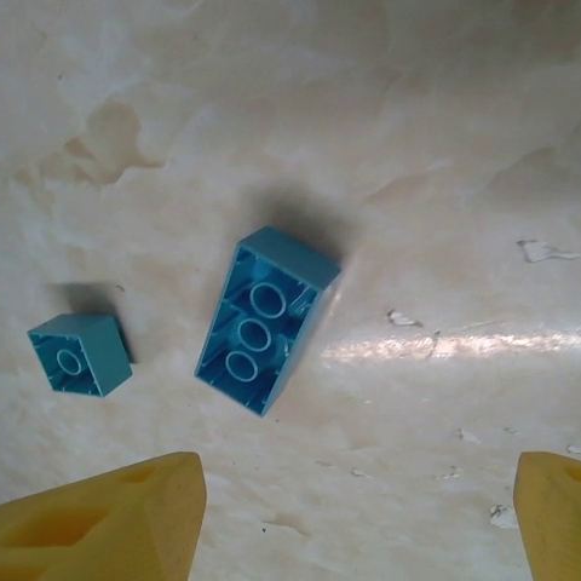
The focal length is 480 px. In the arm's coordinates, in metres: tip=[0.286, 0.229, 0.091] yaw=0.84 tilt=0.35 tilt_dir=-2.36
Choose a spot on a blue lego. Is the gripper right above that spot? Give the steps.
Blue lego: pixel (277, 281)
Going straight down, the gripper lands at: (440, 304)
Gap right in the image ≈ -0.050 m
Gap up in the image ≈ 0.010 m
Image right, in the arm's axes = (cos(yaw), sin(yaw)) = (cos(0.84), sin(0.84)) = (0.667, 0.745)
Image up, in the arm's axes = (-sin(yaw), cos(yaw)) = (-0.745, 0.667)
Move = gap right · image right + gap up · image up = -0.050 · (0.667, 0.745) + 0.010 · (-0.745, 0.667) = (-0.041, -0.031) m
Goal = tip + move = (0.286, 0.229) + (-0.041, -0.031) = (0.245, 0.198) m
Distance to move = √((-0.041)² + (-0.031)²) = 0.051 m
Lined up (within 0.02 m)? 0.051 ≥ 0.02, so no
